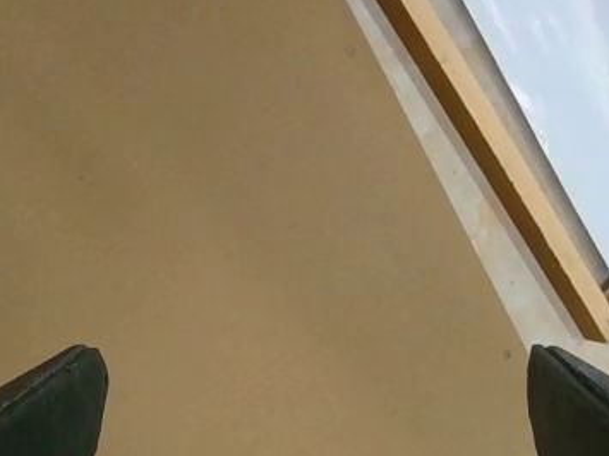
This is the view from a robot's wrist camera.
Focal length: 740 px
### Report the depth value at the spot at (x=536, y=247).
I'd estimate 43.9 cm.

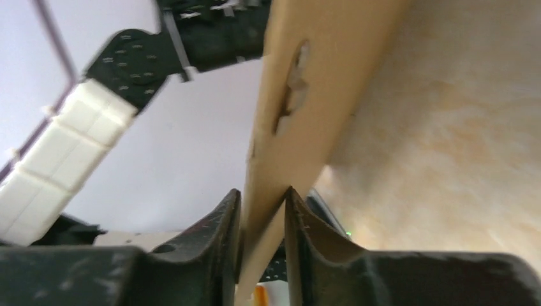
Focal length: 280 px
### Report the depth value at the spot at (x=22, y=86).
I'd estimate 46.2 cm.

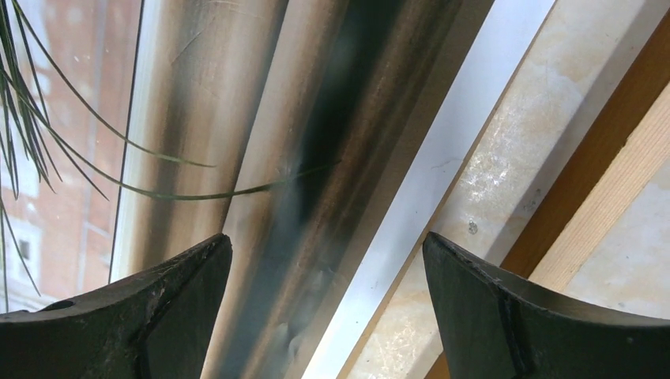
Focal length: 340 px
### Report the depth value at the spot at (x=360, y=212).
I'd estimate 14.7 cm.

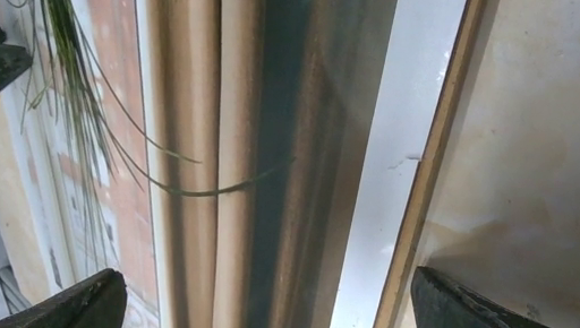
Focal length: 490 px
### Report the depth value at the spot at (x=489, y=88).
I'd estimate 11.7 cm.

